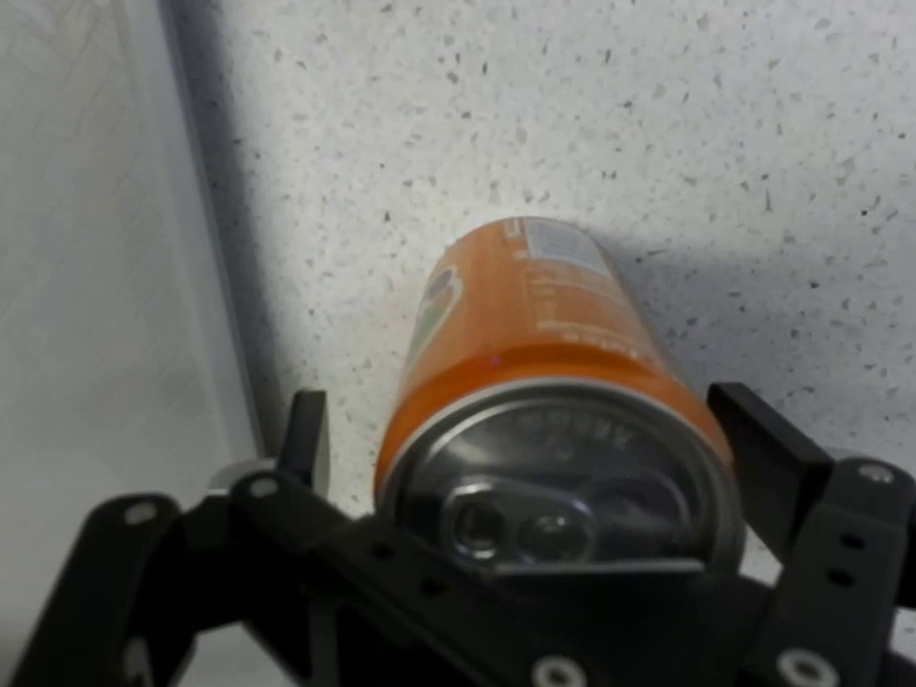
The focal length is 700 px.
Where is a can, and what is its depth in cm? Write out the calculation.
Position in the image: (554, 461)
Endpoints: (398, 398), (691, 391)
Size in the image = √((691 − 398)² + (398 − 391)²) = 293 px
Physical size ≈ 4.6 cm
Distance from the camera = focal length × physical size / size in the image = 700 × 4.6 / 293 = 11.0 cm
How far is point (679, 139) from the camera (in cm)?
17.8
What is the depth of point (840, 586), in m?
0.084
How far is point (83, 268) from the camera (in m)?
0.211
